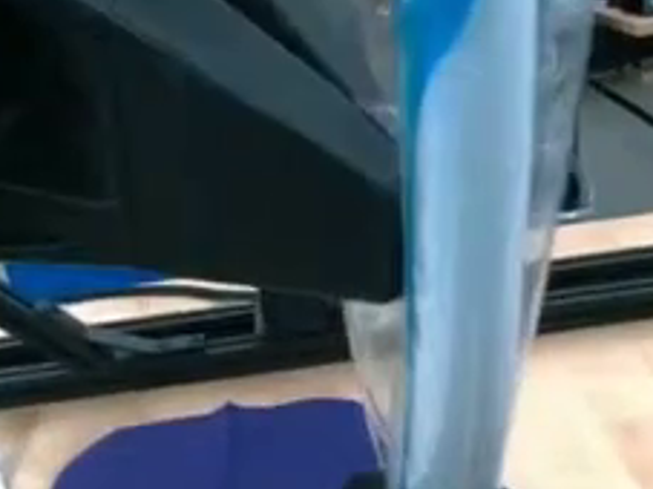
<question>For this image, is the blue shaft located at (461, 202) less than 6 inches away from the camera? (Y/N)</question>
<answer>Y</answer>
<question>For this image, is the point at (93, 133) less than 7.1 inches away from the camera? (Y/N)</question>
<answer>Y</answer>
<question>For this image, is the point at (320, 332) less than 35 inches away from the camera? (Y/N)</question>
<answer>Y</answer>
